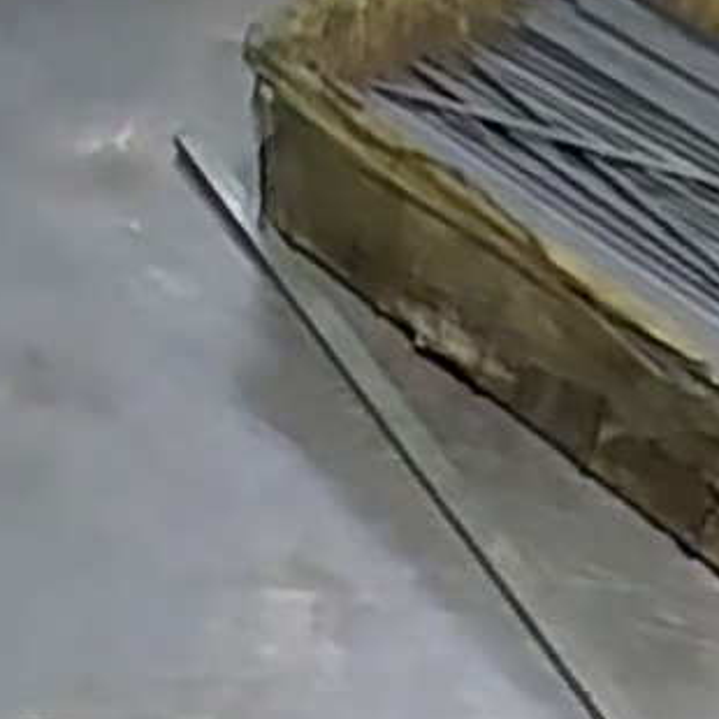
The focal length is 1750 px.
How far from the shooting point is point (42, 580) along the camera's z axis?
0.494m

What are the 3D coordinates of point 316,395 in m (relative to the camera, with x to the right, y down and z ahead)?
(-0.013, 0.011, 0.555)

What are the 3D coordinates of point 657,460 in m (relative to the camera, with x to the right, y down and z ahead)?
(0.087, 0.029, 0.507)

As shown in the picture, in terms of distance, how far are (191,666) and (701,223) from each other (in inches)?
8.64

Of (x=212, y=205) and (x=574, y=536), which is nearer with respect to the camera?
(x=574, y=536)

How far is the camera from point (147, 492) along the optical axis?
522 mm

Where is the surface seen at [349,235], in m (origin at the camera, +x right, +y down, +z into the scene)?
(-0.003, -0.041, 0.578)

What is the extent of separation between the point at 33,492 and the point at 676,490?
0.619 feet

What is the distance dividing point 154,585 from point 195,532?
2.2 centimetres

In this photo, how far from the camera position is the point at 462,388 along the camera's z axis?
22.05 inches

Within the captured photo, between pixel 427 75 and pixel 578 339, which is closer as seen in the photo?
pixel 578 339

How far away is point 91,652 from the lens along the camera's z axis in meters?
0.480

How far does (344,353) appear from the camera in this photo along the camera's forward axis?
22.27 inches

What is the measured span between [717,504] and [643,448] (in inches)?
1.16

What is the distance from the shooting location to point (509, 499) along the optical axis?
1.727 feet

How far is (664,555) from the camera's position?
20.33 inches

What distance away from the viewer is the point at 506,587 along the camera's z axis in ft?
1.646

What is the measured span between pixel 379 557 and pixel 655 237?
14.1 cm

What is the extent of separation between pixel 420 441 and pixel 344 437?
0.024 metres

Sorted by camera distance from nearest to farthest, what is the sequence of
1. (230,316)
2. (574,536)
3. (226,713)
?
1. (226,713)
2. (574,536)
3. (230,316)

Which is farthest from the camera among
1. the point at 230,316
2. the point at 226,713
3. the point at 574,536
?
the point at 230,316

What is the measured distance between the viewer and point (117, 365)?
56.5cm

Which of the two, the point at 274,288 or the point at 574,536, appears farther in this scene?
the point at 274,288
